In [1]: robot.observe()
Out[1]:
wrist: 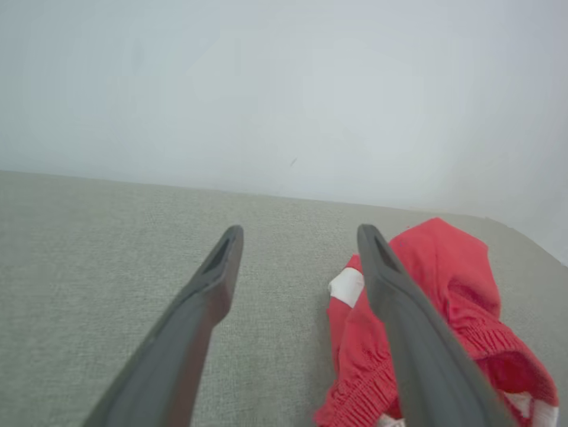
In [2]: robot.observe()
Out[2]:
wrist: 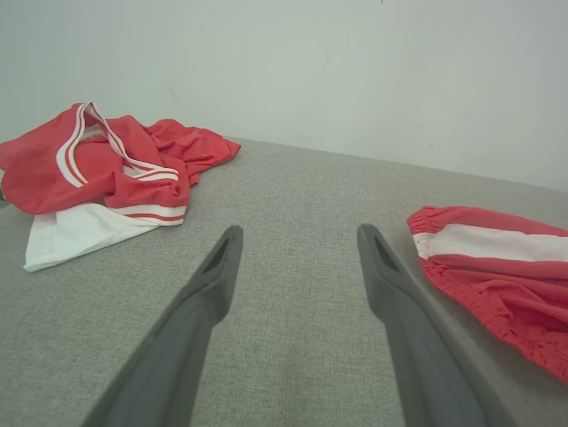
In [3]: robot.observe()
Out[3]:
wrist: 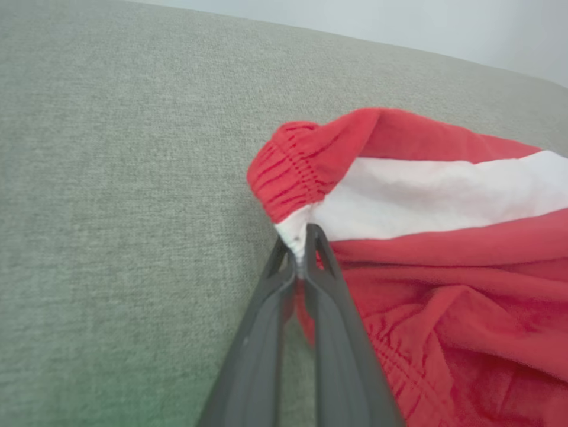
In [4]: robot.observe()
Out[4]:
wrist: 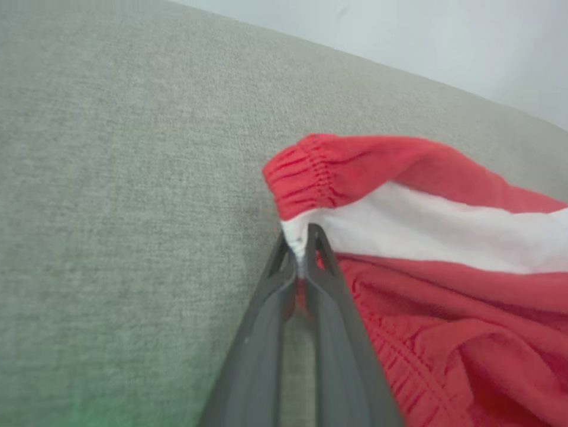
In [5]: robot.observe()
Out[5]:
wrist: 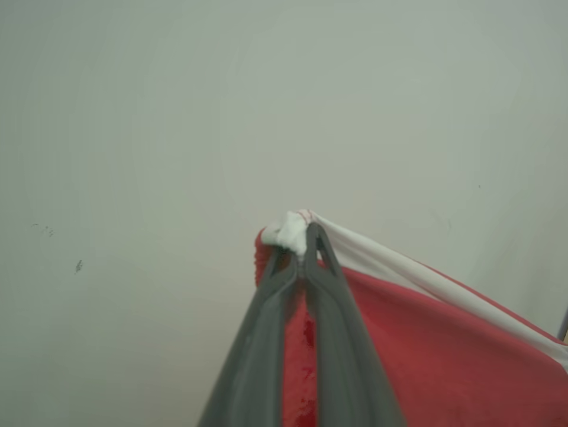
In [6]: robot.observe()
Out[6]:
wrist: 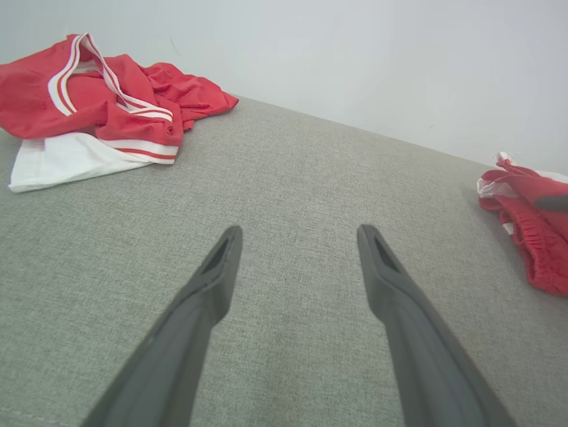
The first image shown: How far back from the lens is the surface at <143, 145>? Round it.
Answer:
51 centimeters
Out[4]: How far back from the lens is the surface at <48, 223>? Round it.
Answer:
10 centimeters
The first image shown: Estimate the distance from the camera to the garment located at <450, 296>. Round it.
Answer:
18 centimeters
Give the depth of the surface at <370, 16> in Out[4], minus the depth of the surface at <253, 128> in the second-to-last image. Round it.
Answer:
15 centimeters
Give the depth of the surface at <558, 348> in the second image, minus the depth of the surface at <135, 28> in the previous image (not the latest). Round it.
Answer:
-7 centimeters
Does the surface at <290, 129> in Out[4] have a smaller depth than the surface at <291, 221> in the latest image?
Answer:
Yes
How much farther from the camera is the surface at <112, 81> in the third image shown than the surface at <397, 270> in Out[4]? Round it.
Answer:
5 centimeters
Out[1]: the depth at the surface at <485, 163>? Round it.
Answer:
67 centimeters
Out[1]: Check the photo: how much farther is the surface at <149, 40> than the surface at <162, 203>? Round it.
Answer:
9 centimeters
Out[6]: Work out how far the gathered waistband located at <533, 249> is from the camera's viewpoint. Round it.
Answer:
25 centimeters
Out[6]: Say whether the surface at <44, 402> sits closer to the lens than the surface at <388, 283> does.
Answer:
No
